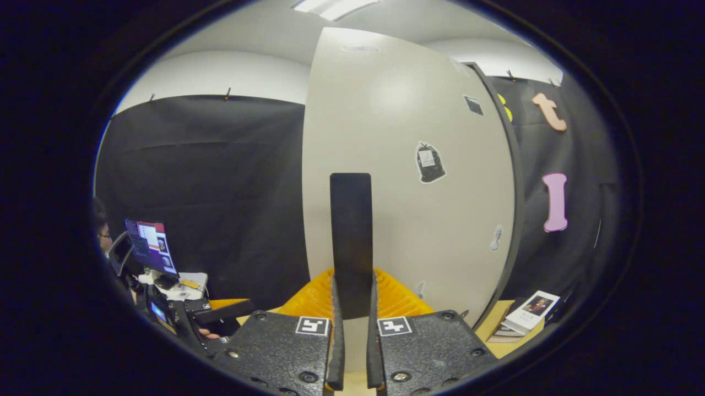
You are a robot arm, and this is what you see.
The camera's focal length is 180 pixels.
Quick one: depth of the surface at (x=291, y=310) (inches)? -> About 3.0 in
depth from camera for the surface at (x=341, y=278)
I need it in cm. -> About 12.1 cm
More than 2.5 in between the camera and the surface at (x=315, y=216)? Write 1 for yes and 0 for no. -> 1
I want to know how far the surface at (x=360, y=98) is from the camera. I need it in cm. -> About 16.5 cm
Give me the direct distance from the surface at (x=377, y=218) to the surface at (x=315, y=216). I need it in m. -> About 0.056 m
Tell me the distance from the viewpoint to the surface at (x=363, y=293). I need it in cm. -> About 12.2 cm
